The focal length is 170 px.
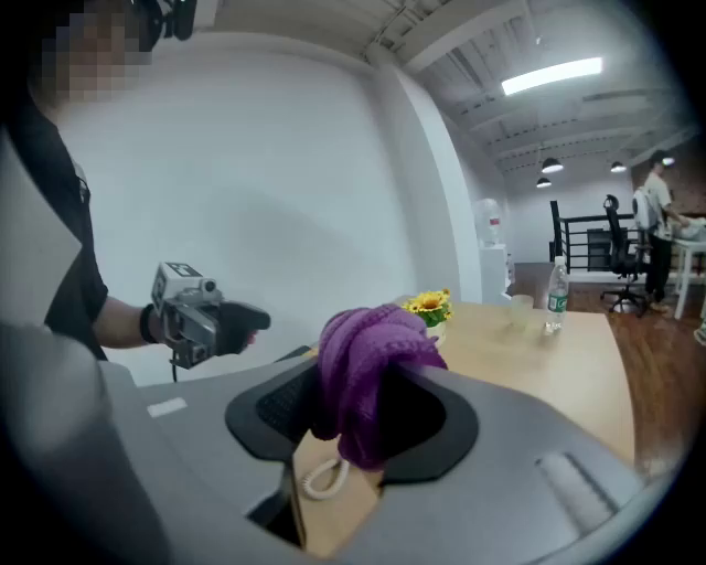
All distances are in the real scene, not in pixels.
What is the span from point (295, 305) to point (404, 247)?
77.2 centimetres

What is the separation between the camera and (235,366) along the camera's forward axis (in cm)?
54.1

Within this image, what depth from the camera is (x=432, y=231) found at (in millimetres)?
1069

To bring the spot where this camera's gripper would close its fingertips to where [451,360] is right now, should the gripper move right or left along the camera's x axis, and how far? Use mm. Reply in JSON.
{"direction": "right", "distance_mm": 292}

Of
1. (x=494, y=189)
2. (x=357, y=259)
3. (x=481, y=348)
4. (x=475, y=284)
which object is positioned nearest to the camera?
(x=481, y=348)

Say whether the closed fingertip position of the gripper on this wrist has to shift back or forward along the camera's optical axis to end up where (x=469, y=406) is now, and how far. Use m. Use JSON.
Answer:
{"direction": "back", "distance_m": 0.061}

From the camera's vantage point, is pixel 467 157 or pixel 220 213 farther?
pixel 467 157

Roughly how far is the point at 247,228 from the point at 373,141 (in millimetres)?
966

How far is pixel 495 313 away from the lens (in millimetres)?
549

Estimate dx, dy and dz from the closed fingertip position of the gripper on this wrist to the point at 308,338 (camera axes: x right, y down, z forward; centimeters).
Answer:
(-19.9, 21.6, 61.2)

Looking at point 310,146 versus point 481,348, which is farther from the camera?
point 310,146

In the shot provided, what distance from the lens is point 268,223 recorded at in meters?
0.617

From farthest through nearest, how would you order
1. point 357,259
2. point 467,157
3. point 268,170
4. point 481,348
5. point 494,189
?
point 494,189 → point 467,157 → point 357,259 → point 268,170 → point 481,348

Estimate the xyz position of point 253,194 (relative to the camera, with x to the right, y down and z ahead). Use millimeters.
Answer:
(-406, -339, 573)

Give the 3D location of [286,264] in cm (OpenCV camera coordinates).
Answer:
(-28.0, -6.0, 66.3)

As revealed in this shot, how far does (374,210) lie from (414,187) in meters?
0.419

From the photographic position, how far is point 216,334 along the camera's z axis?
0.458 ft

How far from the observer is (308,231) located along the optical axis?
2.343ft

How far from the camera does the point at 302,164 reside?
2.238 feet

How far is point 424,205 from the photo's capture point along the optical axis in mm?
1058

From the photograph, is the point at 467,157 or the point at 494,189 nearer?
the point at 467,157

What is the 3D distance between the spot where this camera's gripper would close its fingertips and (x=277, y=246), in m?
0.642

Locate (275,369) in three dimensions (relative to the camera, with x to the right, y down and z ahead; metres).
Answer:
(-0.042, 0.048, 0.078)

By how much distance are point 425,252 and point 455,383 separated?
3.998 ft

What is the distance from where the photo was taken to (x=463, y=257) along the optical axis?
1.077 m

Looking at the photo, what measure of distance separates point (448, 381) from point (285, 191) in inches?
31.43

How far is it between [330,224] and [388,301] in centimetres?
56.4
